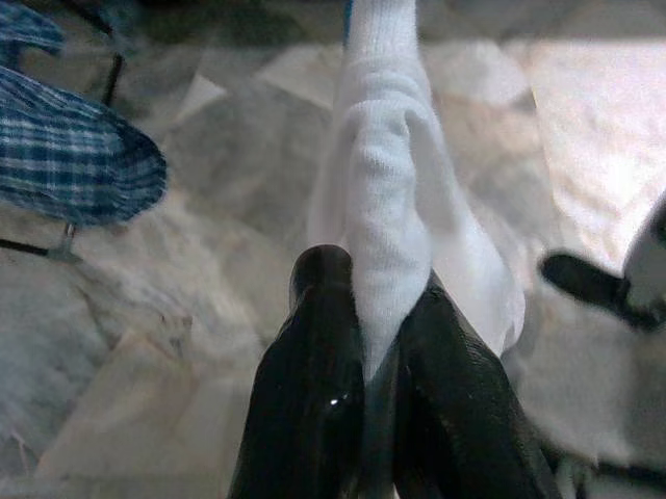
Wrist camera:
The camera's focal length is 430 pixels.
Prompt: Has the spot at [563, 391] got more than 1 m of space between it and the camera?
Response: No

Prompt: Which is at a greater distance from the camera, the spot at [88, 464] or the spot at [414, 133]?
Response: The spot at [88, 464]

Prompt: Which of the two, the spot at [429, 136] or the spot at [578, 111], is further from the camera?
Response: The spot at [578, 111]

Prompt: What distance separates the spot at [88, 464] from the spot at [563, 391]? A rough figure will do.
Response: 0.86 m

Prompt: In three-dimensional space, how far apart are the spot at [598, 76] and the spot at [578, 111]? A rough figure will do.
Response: 0.10 m

